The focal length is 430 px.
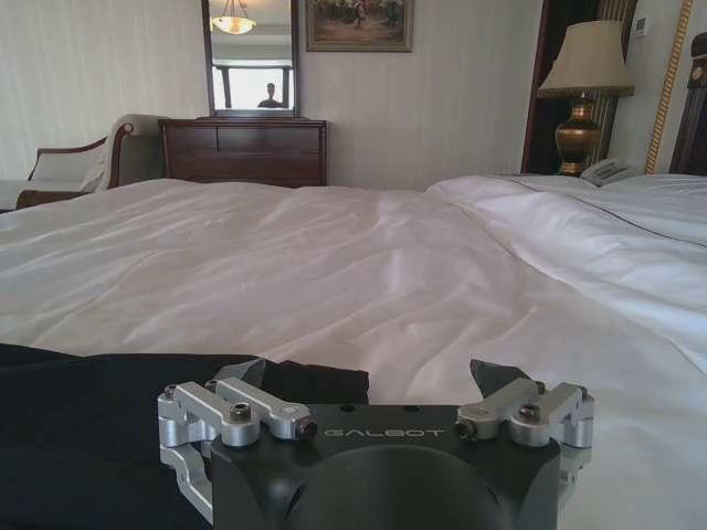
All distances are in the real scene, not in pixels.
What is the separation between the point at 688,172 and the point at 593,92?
24.25 inches

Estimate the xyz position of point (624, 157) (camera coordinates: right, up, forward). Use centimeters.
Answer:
(139.4, 56.1, 217.0)

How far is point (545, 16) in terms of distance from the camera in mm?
3063

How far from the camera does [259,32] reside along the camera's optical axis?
3.178 m

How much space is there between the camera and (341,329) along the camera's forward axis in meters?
0.499

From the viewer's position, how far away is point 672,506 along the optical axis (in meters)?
0.266

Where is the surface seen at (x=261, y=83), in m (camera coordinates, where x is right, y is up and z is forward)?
(-0.668, 1.413, 3.291)

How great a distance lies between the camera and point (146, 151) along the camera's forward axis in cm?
300.6

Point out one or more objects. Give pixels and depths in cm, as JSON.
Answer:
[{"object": "shirt", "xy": [90, 420], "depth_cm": 31.9}]

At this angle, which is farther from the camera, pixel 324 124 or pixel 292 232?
pixel 324 124

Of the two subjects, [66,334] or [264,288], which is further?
[264,288]

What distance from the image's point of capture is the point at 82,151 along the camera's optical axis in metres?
3.349

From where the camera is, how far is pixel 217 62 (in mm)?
3237

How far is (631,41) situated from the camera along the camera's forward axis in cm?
213.3

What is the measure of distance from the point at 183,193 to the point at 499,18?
2.939 m

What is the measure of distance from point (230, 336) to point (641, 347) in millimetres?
429

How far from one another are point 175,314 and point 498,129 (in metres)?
3.411

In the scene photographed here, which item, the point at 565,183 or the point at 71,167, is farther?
the point at 71,167
